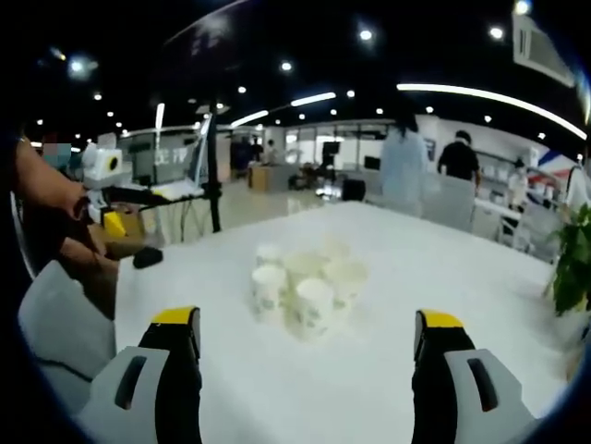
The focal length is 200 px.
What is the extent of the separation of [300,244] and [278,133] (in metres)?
5.496

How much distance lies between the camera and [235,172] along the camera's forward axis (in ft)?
17.474

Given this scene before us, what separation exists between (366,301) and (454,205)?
0.841 meters

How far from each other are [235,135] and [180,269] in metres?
5.659

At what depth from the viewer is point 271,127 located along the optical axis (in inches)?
203.34

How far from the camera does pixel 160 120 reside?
3.868 metres

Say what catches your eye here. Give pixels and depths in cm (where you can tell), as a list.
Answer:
- plant (575, 258)
- dark tripod stand (213, 166): 66.5 cm

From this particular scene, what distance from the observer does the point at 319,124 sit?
5.172m

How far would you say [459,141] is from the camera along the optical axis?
1.604m

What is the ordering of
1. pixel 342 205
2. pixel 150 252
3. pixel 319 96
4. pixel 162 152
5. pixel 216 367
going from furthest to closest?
pixel 162 152
pixel 319 96
pixel 342 205
pixel 150 252
pixel 216 367

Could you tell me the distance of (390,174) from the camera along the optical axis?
169.5cm

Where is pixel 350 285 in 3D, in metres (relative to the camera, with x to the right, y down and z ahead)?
(0.067, 0.088, 0.273)

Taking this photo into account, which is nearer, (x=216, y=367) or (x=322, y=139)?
(x=216, y=367)

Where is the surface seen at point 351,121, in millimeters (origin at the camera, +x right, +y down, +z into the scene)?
(1343, -2994, 4990)

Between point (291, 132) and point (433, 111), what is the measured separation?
4.023 metres

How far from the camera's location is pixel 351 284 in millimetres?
272

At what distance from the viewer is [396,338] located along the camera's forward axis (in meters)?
0.247

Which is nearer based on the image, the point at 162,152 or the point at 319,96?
the point at 319,96
